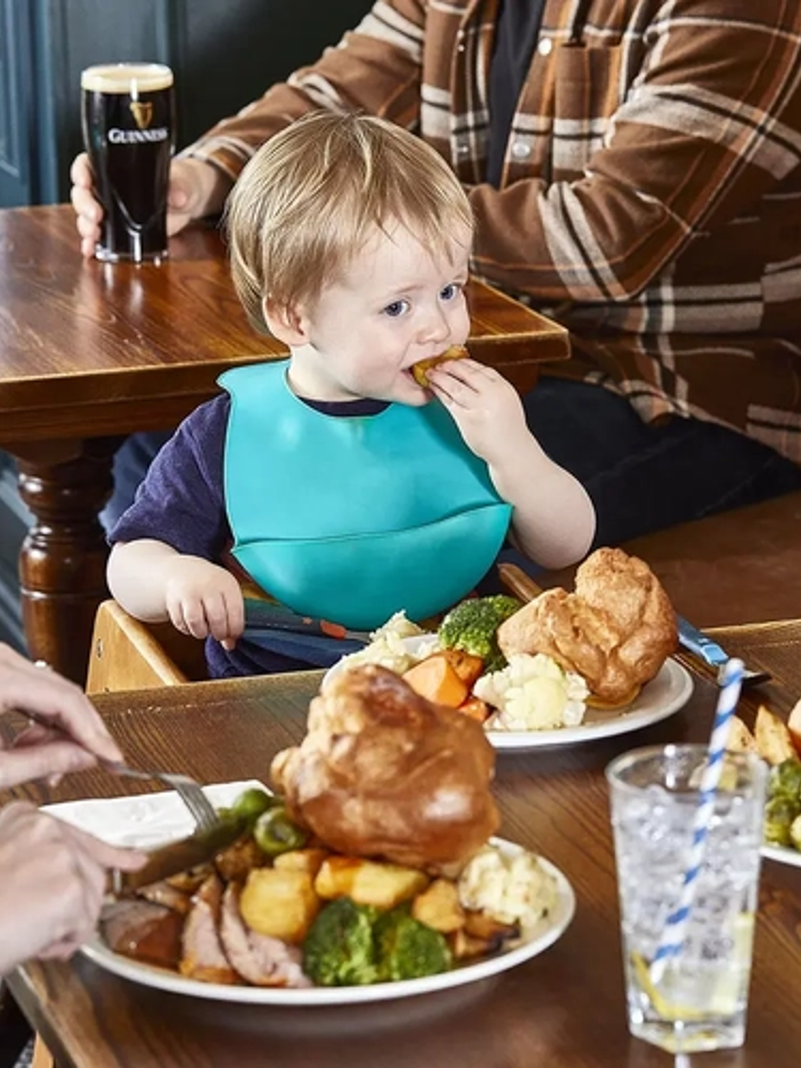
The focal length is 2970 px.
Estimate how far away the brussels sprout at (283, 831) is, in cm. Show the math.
Edge pixels: (265, 810), (297, 850)
Physical size parallel to the image plane: about 2.4 cm
Apparent size = sqrt((297 - 265)^2 + (850 - 810)^2) = 51 px
Distance from the camera = focal length * physical size / apparent size = 2970 * 2.4 / 51 = 139.8 cm
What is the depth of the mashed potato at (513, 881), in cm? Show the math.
Edge pixels: (465, 867), (556, 901)
Physical size parallel to the image plane: about 4.6 cm
Apparent size = sqrt((556 - 465)^2 + (901 - 867)^2) = 97 px
Distance from the camera = focal length * physical size / apparent size = 2970 * 4.6 / 97 = 140.8 cm
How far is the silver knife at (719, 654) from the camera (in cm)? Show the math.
Edge pixels: (677, 618), (769, 679)
Physical size parallel to the image plane: about 6.6 cm
Apparent size = sqrt((769 - 677)^2 + (679 - 618)^2) = 110 px
Distance from the camera = focal length * physical size / apparent size = 2970 * 6.6 / 110 = 178.2 cm
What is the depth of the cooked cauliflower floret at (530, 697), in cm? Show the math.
Edge pixels: (472, 692), (588, 692)
Physical size parallel to the image plane: about 6.4 cm
Apparent size = 588 - 472 = 116 px
Distance from the camera = focal length * physical size / apparent size = 2970 * 6.4 / 116 = 163.9 cm
